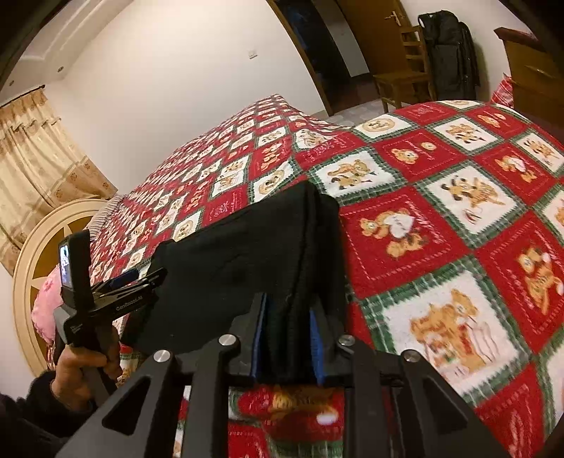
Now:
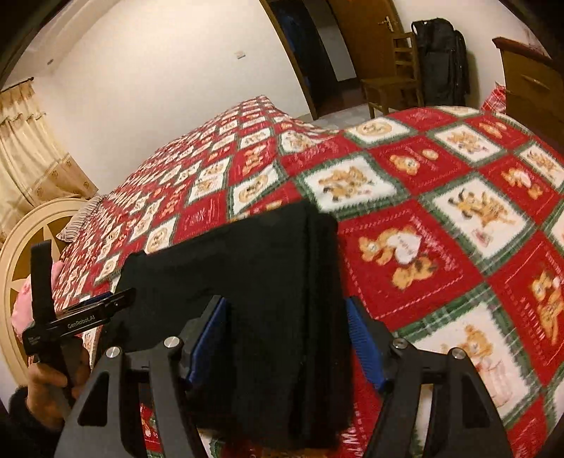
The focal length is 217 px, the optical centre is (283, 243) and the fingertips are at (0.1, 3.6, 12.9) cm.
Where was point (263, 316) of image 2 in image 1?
[274, 280]
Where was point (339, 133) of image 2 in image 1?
[349, 129]
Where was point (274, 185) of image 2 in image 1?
[290, 178]
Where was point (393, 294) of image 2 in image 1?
[387, 261]
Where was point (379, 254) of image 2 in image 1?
[376, 231]
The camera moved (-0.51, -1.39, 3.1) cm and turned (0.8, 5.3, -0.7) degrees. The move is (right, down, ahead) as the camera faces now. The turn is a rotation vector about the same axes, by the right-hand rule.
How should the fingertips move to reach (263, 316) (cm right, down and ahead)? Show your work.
In image 1: (274, 280)
Lens distortion: too large to triangulate
Estimated depth ≈ 12.2 cm
Right of the camera ≈ -1.1 cm
Down from the camera ≈ 4.3 cm
From the fingertips = (right, down, depth) − fingertips = (-1.1, 4.3, 12.2) − (0.1, 3.6, 12.9) = (-1.2, 0.7, -0.7) cm
Between the fingers? yes
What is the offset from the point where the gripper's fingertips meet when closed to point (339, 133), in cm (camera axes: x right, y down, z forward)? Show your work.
In image 1: (349, 129)
Lens distortion: too large to triangulate
Estimated depth ≈ 26.5 cm
Right of the camera ≈ 7.8 cm
Down from the camera ≈ -15.3 cm
From the fingertips = (right, down, depth) − fingertips = (7.8, -15.3, 26.5) − (0.1, 3.6, 12.9) = (7.7, -18.9, 13.6) cm
Between the fingers? no
